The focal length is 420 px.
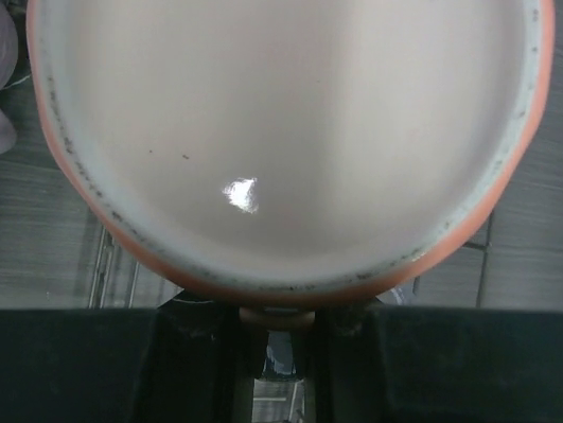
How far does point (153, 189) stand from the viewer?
7.6 cm

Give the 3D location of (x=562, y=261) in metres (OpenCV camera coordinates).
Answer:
(0.379, 0.067, 0.553)

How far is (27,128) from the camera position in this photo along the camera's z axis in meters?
0.323

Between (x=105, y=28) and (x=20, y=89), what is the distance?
0.299 m

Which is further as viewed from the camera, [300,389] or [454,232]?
[300,389]

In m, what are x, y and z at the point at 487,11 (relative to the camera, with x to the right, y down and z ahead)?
(0.039, -0.038, 0.076)

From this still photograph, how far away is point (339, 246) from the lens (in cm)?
7.5

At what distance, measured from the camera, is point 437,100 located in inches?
3.01

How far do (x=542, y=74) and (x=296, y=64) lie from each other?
45mm

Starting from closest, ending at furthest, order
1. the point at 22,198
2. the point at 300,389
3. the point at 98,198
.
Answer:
the point at 98,198, the point at 22,198, the point at 300,389

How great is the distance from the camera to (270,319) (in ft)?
0.272

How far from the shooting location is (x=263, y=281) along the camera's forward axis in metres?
0.073

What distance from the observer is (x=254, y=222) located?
2.97 inches

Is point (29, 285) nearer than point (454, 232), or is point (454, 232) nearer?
point (454, 232)

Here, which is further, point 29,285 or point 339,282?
point 29,285

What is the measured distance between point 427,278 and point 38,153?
408 millimetres

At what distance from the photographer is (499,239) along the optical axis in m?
0.509

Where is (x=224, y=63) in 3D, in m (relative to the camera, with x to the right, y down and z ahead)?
(-0.011, -0.028, 0.078)

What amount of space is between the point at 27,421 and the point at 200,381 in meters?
0.026

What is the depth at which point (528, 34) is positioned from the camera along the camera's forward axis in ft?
0.240

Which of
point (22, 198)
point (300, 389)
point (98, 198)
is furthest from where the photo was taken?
point (300, 389)

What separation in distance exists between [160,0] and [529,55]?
70mm

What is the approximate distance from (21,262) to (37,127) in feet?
0.354
